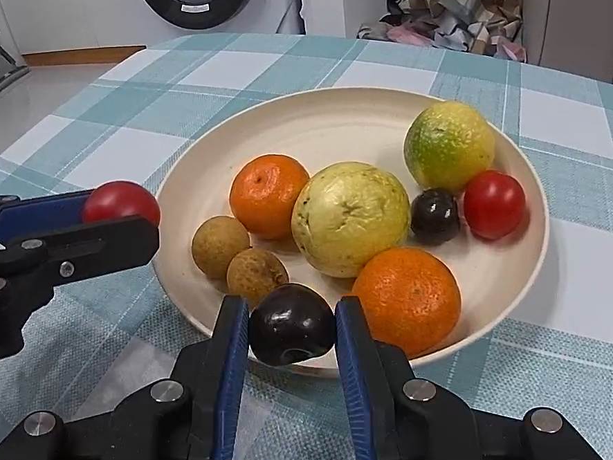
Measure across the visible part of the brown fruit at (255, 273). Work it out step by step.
Real size ≈ 2.5 cm
Edge pixels: (230, 293), (276, 257)
Size in pixels = √((276 − 230)² + (293 − 257)²) = 58 px
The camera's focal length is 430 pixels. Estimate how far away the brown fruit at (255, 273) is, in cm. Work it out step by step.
Distance = focal length × real size ÷ size in pixels = 430 × 2.5 ÷ 58 = 18.5 cm
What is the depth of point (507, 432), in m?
0.067
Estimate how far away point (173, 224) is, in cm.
21.5
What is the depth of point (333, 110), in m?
0.277
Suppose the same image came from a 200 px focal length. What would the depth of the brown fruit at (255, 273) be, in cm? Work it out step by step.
Distance = focal length × real size ÷ size in pixels = 200 × 2.5 ÷ 58 = 8.6 cm
